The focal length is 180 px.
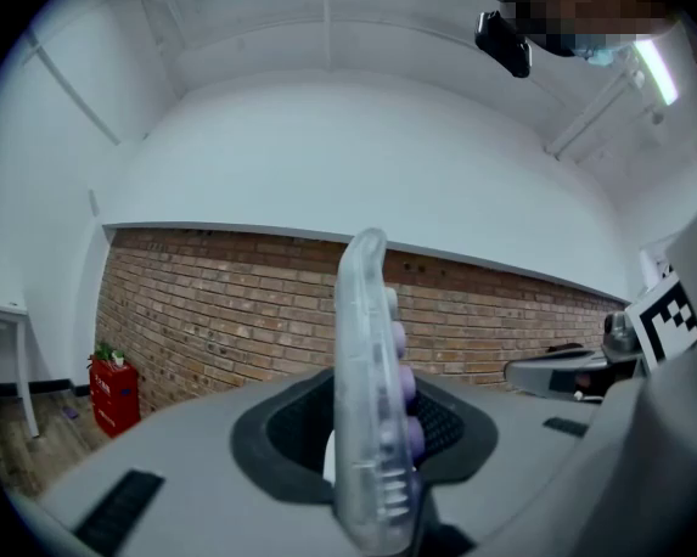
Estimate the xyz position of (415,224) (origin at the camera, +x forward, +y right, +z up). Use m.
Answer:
(0.730, 0.281, 0.231)

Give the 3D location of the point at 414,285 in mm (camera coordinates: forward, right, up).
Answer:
(813, 303, -31)

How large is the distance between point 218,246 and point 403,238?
3.011 ft

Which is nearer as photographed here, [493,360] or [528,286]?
[493,360]

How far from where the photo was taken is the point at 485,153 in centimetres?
85.9

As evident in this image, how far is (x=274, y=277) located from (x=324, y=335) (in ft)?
1.14

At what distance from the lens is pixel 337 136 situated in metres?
0.85

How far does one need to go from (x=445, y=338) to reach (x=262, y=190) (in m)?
1.09

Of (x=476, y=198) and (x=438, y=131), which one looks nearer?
(x=476, y=198)

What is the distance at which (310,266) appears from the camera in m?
0.83

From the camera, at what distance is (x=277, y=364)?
2.405ft

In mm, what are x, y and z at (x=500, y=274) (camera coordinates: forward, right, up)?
(831, 841, 26)

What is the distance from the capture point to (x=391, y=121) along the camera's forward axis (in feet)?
2.92

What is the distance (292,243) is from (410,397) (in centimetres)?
86.2

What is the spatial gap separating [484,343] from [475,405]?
97.2 centimetres

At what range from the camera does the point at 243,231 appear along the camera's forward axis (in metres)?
0.87

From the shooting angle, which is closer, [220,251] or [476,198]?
[476,198]

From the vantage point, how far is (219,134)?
88.2cm

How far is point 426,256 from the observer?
84.6 cm

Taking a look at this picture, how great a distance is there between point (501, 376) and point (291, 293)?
1.15 metres

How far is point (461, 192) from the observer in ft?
2.55
